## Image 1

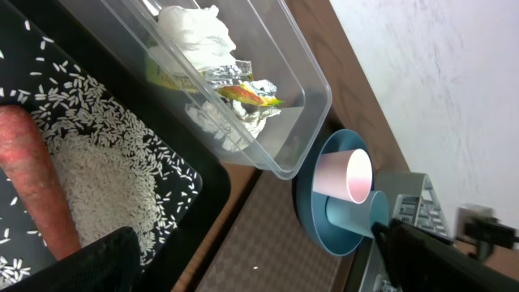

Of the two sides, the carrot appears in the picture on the left.
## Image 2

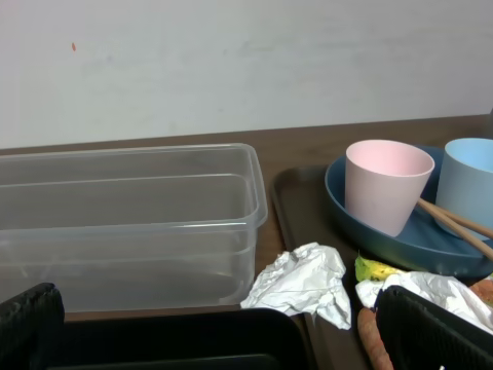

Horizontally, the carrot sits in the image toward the right.
